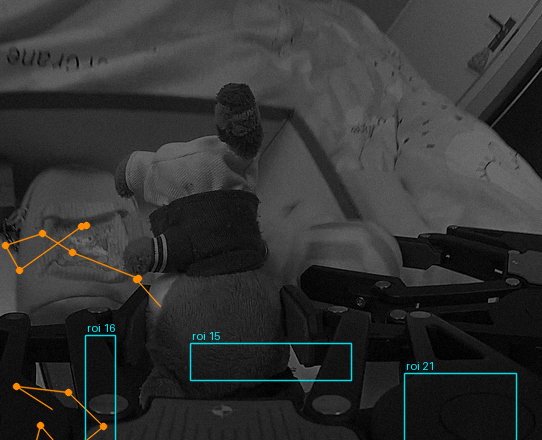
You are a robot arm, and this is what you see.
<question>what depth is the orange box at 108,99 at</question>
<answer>22.6cm</answer>
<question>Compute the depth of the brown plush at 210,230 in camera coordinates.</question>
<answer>13.0cm</answer>
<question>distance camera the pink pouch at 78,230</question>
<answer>21.9cm</answer>
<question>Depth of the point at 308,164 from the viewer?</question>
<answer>32.6cm</answer>
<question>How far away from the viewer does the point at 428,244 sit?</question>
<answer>21.5cm</answer>
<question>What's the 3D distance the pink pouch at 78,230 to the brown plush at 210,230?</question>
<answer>13.5cm</answer>
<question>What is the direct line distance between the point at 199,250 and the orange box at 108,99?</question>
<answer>15.6cm</answer>
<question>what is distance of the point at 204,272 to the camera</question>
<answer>12.8cm</answer>
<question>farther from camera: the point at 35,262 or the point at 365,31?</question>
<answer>The point at 365,31</answer>
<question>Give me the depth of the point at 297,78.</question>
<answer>60.7cm</answer>
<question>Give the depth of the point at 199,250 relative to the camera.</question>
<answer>12.8cm</answer>
